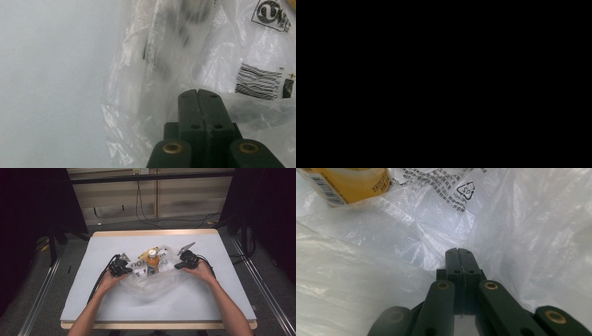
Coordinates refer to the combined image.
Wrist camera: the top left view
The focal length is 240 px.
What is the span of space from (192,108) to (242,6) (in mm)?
93

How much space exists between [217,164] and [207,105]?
26 millimetres

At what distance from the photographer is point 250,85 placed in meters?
0.128

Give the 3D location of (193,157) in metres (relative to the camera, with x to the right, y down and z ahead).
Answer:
(0.015, 0.025, 0.077)

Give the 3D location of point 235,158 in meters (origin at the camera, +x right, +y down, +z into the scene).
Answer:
(0.024, 0.021, 0.063)

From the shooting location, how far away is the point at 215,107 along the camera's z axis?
0.303ft

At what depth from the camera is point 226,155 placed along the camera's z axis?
7.5 cm

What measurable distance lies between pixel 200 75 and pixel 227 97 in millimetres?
21

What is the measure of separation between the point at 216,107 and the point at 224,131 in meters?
0.017

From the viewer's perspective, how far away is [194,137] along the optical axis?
0.253 ft

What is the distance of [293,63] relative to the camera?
130 millimetres

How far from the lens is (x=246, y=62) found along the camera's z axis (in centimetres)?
13.3

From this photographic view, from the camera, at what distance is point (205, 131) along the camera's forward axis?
0.078 m

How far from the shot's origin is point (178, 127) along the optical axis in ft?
0.286

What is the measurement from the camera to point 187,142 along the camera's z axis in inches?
3.05

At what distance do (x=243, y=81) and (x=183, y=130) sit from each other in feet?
0.223

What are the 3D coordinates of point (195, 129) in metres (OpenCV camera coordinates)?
(0.016, 0.015, 0.078)
